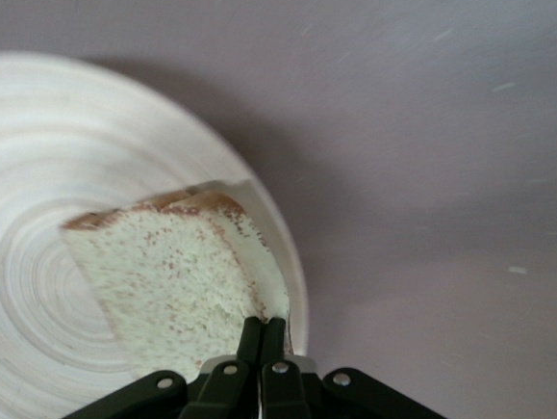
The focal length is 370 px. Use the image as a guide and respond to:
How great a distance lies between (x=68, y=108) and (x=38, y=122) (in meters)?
0.020

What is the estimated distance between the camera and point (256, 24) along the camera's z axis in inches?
7.95

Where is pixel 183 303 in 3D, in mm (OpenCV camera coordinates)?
(-44, 44, 176)

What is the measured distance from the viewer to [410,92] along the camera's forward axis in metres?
0.206

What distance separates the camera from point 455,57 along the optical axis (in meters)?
0.198

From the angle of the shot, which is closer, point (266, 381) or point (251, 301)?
point (266, 381)

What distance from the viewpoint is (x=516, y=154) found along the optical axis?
211mm

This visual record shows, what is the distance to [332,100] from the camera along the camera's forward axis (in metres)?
0.211

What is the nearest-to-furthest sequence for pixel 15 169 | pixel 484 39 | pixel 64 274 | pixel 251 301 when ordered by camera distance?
1. pixel 251 301
2. pixel 484 39
3. pixel 15 169
4. pixel 64 274

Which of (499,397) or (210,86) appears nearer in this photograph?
(210,86)

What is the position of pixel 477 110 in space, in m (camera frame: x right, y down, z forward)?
(0.113, -0.056, 0.206)

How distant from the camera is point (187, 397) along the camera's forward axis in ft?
0.370

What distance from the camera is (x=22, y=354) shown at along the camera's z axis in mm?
270

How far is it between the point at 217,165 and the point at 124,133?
54 millimetres

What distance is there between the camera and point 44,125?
0.676 feet

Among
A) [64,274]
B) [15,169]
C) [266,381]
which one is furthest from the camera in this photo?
[64,274]

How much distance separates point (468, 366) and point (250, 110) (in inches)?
9.05

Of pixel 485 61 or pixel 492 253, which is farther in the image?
pixel 492 253

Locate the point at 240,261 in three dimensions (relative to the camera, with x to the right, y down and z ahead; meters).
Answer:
(-0.016, 0.021, 0.153)

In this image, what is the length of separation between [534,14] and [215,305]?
0.219 metres

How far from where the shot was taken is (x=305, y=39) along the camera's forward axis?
202 mm

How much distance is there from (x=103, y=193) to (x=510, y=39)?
24.6cm

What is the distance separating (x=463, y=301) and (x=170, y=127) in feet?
0.699
